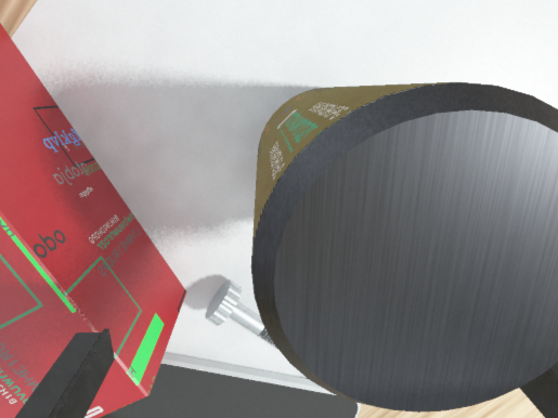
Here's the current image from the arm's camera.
nearest pick (the can located at (x=425, y=240), the bolt located at (x=236, y=311)): The can
the phone located at (x=230, y=415) distance to camera: 9 inches
point (x=207, y=39)-point (x=446, y=407) closer to camera: Point (x=446, y=407)
